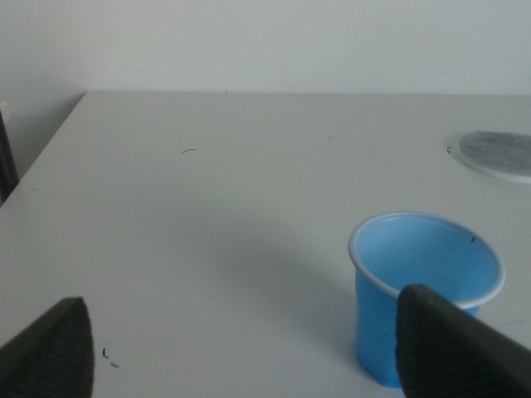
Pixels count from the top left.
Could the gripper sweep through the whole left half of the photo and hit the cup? No
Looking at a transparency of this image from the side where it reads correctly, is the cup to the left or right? Right
